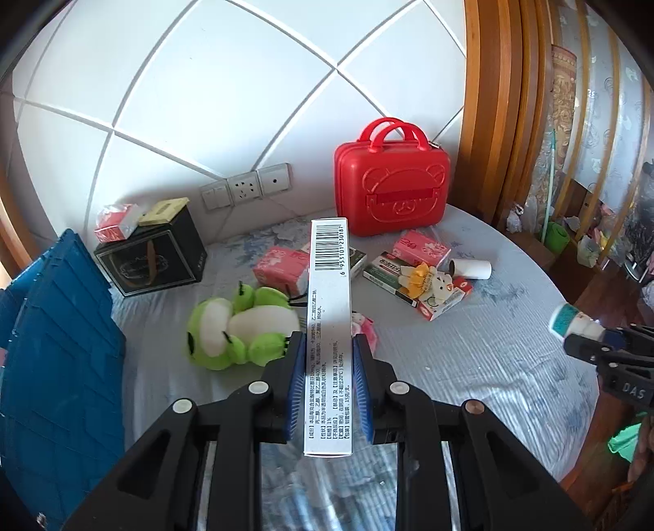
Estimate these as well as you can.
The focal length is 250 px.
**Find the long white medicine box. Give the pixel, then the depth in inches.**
x=329, y=319, 5 inches

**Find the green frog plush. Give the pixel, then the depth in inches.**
x=241, y=323, 15 inches

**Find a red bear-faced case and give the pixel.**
x=393, y=188

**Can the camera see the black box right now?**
Yes

